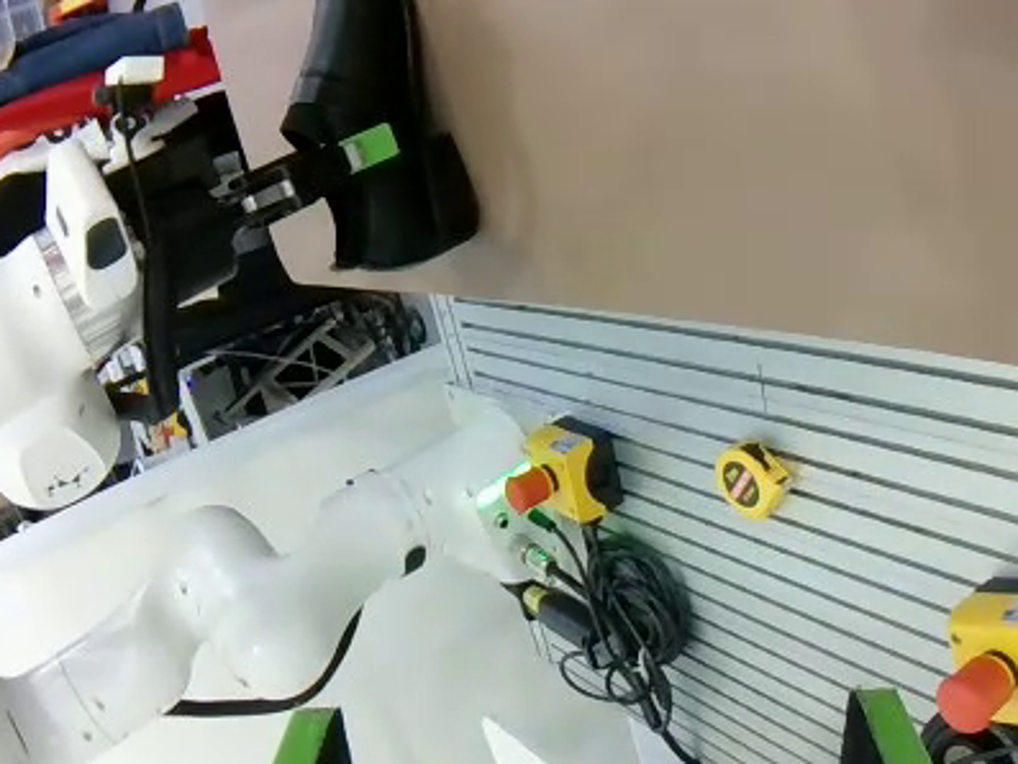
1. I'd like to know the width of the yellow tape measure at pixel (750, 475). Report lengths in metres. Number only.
0.061
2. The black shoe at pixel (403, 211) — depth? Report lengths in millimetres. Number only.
591
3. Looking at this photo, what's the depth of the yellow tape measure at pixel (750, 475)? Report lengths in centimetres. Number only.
71.4
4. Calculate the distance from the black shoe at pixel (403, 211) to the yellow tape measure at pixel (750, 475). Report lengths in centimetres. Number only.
32.7
